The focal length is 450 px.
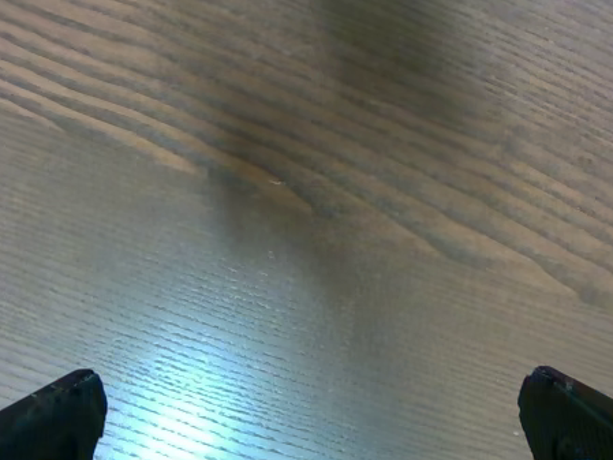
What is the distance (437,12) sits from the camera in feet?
0.823

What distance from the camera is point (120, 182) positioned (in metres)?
0.232

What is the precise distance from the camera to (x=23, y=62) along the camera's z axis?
0.754ft

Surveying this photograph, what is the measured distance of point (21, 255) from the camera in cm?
22.6

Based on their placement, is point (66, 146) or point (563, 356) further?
point (563, 356)

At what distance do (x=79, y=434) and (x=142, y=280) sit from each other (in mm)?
152

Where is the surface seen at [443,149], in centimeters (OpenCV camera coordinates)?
(7.7, -4.5, 24.8)

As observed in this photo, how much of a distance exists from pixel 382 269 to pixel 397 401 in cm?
7.3

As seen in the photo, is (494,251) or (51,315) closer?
(51,315)

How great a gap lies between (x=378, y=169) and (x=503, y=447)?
171mm

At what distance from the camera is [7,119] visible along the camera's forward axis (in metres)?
0.228

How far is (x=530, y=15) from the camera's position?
25.6 centimetres

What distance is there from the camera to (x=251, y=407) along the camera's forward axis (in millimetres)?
234

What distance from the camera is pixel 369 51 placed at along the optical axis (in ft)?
0.808

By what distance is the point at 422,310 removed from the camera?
0.800 feet

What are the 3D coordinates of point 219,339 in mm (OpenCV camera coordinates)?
(-46, 57, 234)

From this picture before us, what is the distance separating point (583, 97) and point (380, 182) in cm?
13.4

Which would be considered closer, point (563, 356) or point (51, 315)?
point (51, 315)

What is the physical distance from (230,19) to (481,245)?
0.609 feet

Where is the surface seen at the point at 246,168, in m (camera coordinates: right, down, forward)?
(-0.032, -0.033, 0.238)

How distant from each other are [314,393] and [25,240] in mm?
169
